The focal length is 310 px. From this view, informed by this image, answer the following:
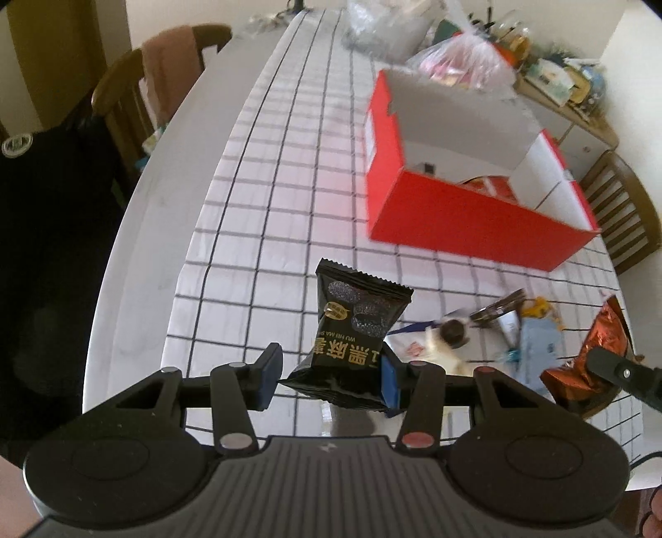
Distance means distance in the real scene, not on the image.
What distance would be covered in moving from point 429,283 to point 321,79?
0.413 metres

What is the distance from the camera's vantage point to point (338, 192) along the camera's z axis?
0.347 meters

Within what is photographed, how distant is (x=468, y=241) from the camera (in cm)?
30.4

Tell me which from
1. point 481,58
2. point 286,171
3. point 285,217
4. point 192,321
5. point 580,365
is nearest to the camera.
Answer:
point 580,365

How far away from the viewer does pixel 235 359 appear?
0.244 m

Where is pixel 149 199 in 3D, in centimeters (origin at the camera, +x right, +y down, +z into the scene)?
(-20.4, -8.8, 30.4)

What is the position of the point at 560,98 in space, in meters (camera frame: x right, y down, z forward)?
(0.759, -0.580, 0.665)

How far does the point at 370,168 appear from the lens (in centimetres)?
34.7

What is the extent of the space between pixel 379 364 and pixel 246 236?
21.3 cm

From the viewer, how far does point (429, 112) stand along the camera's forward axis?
374 mm

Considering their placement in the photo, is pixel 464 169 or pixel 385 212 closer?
pixel 385 212

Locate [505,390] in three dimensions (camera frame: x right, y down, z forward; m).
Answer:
(0.054, 0.035, 0.078)

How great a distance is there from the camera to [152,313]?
248 mm

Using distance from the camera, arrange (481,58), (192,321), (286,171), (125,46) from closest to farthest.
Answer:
(192,321) → (286,171) → (481,58) → (125,46)

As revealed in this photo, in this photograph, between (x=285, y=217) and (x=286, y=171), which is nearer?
(x=285, y=217)

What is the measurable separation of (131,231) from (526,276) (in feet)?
1.544

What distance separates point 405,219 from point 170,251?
23.0 centimetres

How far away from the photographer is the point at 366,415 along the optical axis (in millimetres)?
235

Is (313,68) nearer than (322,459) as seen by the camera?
No

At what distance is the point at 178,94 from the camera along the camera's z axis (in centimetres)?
61.2

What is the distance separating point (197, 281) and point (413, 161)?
0.317 m

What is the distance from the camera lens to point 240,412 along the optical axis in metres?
0.071

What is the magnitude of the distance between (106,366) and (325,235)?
0.250m
